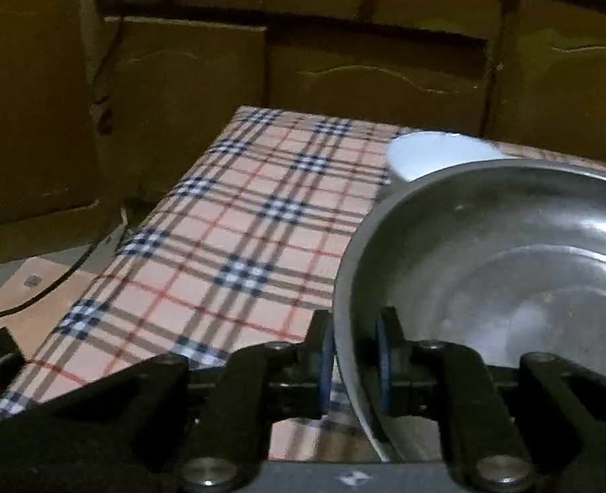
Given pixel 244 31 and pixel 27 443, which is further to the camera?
pixel 244 31

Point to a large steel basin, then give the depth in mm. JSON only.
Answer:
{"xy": [560, 281], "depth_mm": 197}

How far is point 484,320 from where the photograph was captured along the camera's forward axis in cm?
18.7

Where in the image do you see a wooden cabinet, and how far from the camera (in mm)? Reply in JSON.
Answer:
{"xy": [374, 47], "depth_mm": 746}

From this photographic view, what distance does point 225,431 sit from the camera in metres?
0.074

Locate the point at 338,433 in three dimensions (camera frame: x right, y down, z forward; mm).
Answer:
(20, 118, 299)

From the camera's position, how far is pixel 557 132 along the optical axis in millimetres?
715

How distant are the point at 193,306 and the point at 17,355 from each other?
0.165 m

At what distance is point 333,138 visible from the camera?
0.611 metres

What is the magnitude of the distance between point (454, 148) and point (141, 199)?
79.0 centimetres

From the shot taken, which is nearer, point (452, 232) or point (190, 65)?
point (452, 232)

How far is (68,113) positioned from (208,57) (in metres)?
0.349

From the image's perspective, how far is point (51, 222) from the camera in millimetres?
1057

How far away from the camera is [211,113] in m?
0.897

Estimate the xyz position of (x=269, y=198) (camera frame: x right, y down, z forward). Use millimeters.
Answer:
(-33, -48, 499)

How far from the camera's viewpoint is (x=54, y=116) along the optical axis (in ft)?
3.051

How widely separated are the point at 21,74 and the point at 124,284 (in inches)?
28.79

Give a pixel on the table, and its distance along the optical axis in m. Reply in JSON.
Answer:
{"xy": [227, 221], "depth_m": 0.462}

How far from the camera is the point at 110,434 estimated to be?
6.9 cm

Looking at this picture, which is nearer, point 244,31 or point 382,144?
point 382,144
